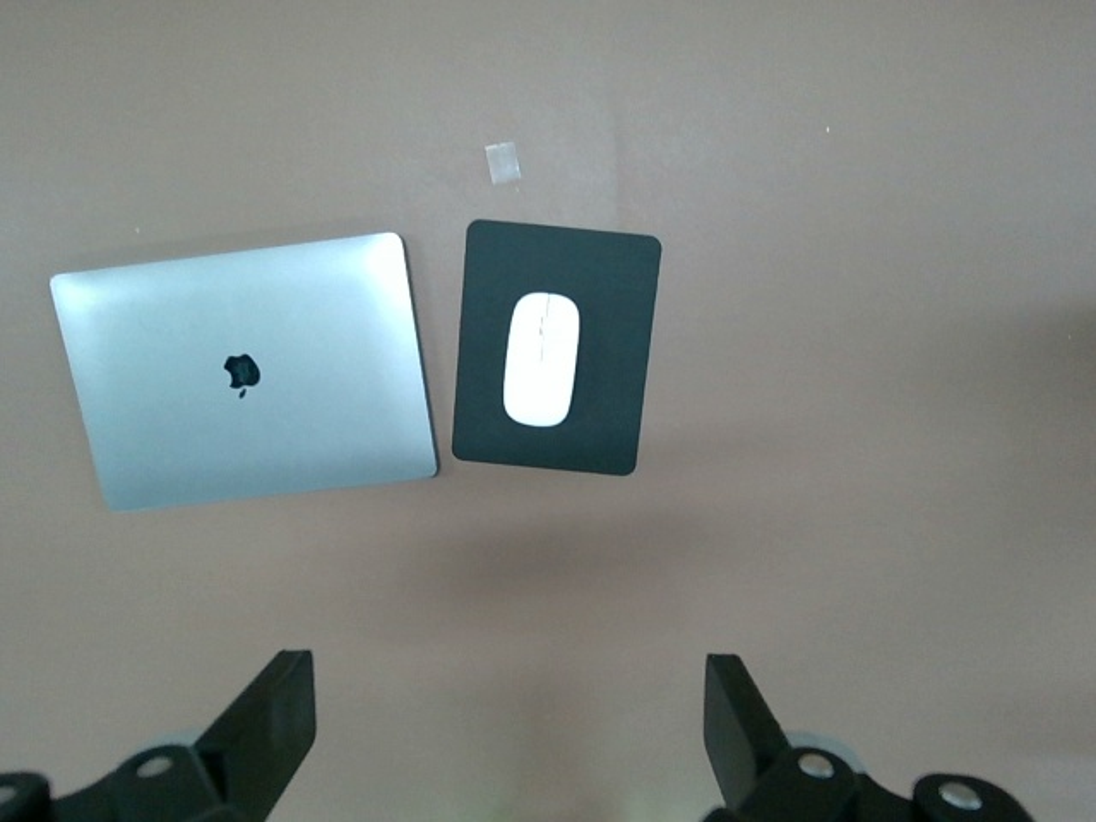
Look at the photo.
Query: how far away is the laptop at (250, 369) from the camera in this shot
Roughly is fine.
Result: 56 cm
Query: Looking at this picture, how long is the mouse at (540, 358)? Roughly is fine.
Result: 11 cm
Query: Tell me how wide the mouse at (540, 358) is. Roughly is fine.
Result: 6 cm
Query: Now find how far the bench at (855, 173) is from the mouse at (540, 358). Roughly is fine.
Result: 30 cm
